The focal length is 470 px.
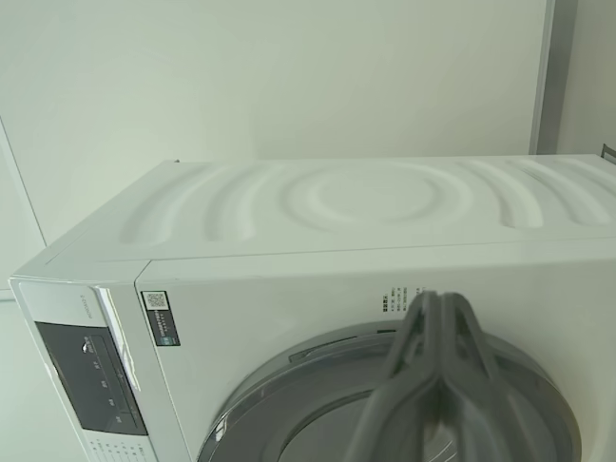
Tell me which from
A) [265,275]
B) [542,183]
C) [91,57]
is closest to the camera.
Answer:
[265,275]

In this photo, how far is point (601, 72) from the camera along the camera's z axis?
2.727 feet

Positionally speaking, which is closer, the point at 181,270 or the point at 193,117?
the point at 181,270

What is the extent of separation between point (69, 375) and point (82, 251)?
0.420ft

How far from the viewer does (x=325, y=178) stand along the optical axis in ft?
2.303

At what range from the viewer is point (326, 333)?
0.475 m

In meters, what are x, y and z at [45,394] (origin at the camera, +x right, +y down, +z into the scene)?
(-0.626, 0.398, 1.272)

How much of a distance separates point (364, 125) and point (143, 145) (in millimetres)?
436

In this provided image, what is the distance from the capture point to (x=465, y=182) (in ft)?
2.205

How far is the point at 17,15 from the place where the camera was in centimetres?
96.6

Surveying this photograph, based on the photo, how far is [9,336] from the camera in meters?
1.213

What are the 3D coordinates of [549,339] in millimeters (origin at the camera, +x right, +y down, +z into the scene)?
(254, 116, 454)

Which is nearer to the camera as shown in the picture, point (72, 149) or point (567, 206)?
point (567, 206)

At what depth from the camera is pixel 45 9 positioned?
3.141ft

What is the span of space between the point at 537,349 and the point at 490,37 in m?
0.677

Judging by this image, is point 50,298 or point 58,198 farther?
point 58,198

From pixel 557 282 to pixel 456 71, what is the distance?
616 mm

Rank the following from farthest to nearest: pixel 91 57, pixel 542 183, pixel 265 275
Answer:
1. pixel 91 57
2. pixel 542 183
3. pixel 265 275

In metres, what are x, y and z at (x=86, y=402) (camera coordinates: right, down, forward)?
(-0.230, 0.183, 0.548)

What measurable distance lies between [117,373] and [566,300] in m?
0.467

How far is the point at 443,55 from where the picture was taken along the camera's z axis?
91.2 centimetres

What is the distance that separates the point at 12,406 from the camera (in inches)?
50.88

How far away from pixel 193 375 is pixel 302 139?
59.8cm
